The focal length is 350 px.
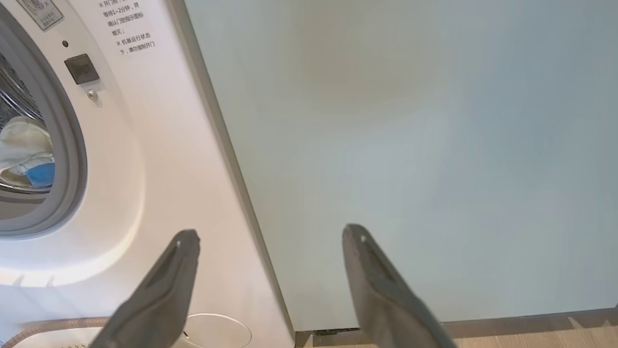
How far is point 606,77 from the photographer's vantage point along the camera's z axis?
0.276m

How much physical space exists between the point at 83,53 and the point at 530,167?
38.8 centimetres

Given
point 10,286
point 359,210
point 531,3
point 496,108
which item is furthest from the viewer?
point 10,286

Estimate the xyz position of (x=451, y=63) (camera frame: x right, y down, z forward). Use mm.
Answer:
(101, -79, 265)

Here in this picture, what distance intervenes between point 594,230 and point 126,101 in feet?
1.515

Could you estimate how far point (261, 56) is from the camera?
255 mm

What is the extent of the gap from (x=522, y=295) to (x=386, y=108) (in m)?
0.313

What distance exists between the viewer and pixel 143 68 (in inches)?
10.04

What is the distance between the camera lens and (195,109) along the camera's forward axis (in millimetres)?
276

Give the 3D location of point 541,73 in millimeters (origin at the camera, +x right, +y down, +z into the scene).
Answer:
(170, -73, 272)

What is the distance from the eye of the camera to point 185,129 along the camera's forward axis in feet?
0.941

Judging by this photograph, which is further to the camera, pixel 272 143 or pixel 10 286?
pixel 10 286

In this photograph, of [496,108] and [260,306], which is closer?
[496,108]

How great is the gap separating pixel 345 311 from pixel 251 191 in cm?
22.2

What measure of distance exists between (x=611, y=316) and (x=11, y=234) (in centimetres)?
83.2

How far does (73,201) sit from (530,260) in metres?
0.504

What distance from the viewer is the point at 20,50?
0.257 metres

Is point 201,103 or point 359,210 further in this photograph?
point 359,210

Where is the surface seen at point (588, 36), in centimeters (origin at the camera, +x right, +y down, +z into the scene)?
(19.3, -9.5, 25.7)

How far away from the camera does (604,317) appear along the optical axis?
20.53 inches

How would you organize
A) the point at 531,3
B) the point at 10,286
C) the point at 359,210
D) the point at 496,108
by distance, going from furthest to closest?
the point at 10,286 → the point at 359,210 → the point at 496,108 → the point at 531,3

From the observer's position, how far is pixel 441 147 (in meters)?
0.305

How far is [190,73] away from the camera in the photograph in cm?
25.9
